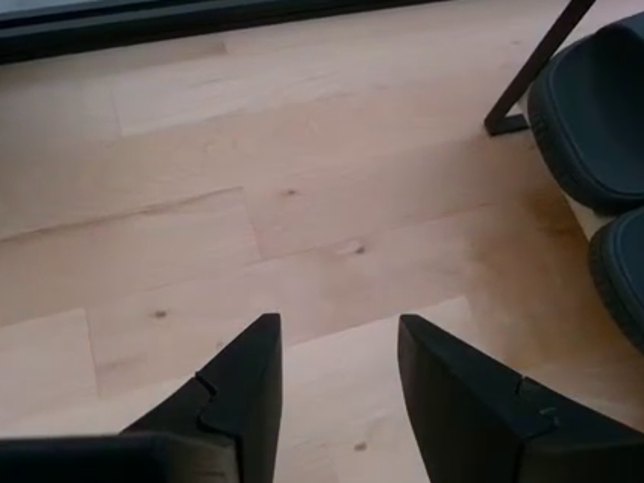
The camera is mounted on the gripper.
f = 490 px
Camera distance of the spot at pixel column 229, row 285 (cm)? 25.9cm.
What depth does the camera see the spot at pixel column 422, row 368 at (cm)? 9.1cm.
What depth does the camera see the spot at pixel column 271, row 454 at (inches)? 3.4in.
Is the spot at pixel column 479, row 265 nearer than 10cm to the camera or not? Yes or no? No.
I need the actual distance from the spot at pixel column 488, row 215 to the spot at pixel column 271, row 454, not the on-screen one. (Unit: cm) 24.5cm.
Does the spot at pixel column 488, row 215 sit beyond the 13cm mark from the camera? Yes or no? Yes.
